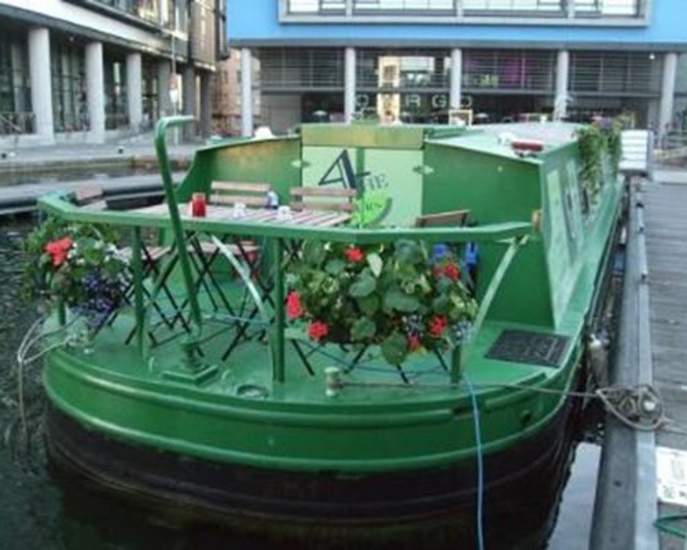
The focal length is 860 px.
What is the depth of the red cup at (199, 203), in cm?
478.7
